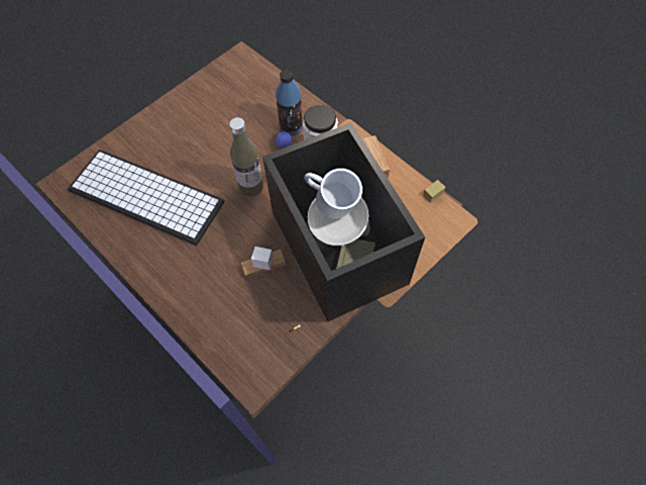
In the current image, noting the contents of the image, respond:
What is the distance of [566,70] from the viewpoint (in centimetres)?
232.4

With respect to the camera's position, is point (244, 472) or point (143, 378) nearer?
point (244, 472)

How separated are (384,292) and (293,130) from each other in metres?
0.487

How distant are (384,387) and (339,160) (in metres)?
0.834

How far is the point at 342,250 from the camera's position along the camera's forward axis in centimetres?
119.7

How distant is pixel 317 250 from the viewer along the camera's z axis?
987mm

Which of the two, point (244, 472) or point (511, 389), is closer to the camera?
point (244, 472)

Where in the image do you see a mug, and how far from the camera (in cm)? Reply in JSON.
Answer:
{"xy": [336, 192], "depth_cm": 114.3}

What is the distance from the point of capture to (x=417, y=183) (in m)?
1.315

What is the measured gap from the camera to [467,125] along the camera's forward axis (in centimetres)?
218.9

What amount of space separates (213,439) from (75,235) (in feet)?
2.977

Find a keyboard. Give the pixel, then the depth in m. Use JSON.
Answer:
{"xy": [147, 196], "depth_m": 1.284}

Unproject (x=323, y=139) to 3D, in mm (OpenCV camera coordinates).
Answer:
(1, -209, 1106)

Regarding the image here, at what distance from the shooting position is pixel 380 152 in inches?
50.25

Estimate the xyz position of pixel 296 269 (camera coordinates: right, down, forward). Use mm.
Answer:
(-60, 60, 1212)

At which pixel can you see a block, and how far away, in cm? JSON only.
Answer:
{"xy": [434, 191], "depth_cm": 127.1}

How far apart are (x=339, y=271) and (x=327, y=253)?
0.261 meters

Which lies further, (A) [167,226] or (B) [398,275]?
(A) [167,226]

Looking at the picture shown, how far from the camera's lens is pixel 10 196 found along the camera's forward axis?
6.729 feet

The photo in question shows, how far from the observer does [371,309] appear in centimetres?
182.9
